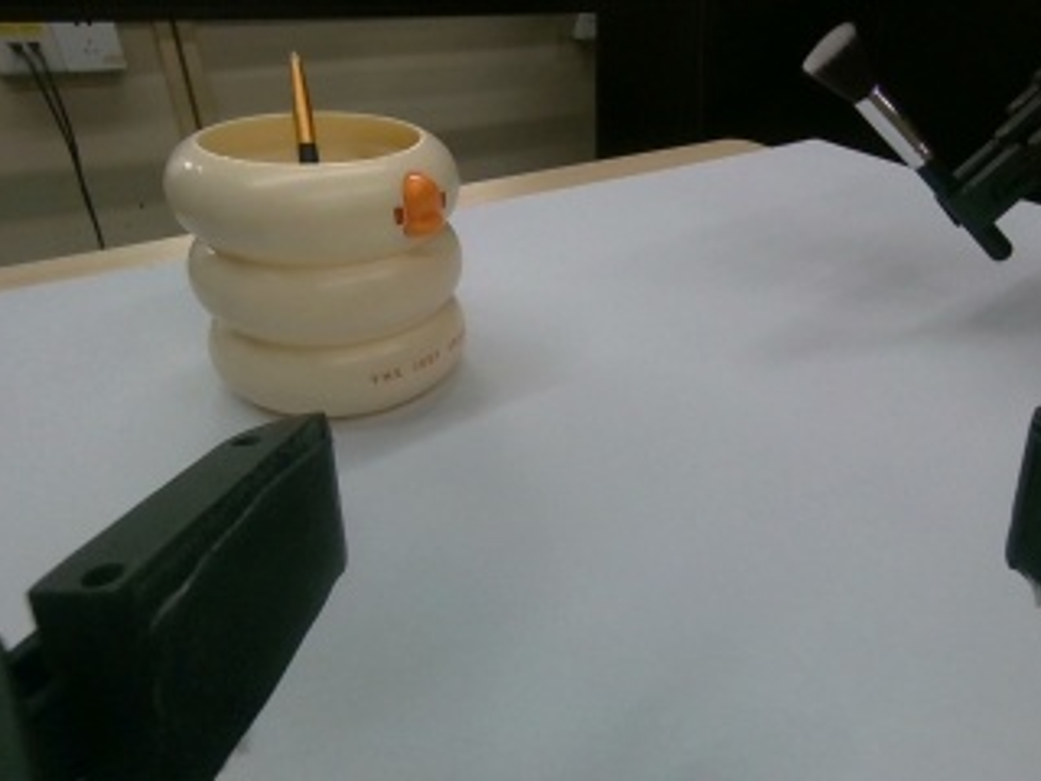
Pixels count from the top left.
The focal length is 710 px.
[request] Could you tell me whether the cream ringed holder would fit into a gap 6.8 cm wide?
a. No
b. Yes
[reply] a
[request] What's the camera's distance to the makeup brush?
a. 131.9 cm
b. 16.8 cm
c. 66.4 cm
d. 33.4 cm
[reply] d
[request] What distance is the cream ringed holder from the camera at?
a. 24.6 cm
b. 47.2 cm
[reply] a
[request] From where this photo was taken, how far away is the orange-handled stick?
a. 28.5 cm
b. 18.0 cm
c. 45.3 cm
[reply] a
